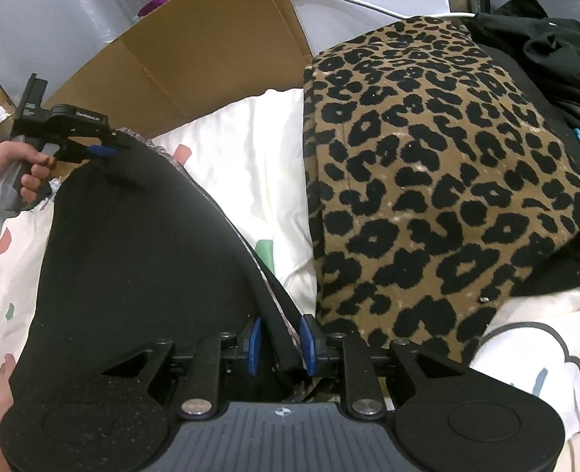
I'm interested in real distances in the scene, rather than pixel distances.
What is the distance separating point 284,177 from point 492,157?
179mm

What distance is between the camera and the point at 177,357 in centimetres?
7.9

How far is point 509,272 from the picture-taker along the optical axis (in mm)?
113

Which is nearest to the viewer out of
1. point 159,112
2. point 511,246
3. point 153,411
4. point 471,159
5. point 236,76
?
point 153,411

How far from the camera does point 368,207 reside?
0.163 meters

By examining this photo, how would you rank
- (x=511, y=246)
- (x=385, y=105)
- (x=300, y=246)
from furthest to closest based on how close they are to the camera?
1. (x=300, y=246)
2. (x=385, y=105)
3. (x=511, y=246)

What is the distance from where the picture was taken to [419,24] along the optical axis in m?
0.251

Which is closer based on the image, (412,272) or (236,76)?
(412,272)

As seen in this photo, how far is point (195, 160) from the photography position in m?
0.353

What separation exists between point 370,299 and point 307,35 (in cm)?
33.9

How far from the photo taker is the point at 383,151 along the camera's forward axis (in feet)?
0.539

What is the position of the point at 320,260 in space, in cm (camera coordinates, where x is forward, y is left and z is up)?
(17.6, -1.9, -1.5)

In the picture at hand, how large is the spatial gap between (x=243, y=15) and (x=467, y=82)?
26.9cm

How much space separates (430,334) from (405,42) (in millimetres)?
294

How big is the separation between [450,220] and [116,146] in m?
0.379

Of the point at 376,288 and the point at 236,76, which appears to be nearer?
the point at 376,288

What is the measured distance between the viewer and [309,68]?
23.5cm

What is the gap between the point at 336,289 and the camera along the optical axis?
0.528ft

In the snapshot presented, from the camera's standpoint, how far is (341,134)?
0.179 metres

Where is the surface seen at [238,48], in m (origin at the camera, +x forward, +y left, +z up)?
(0.329, 0.068, 0.253)

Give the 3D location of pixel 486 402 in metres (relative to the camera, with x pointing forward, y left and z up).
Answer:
(0.047, -0.046, -0.037)

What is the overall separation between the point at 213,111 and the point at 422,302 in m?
0.428

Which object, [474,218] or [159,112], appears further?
[159,112]
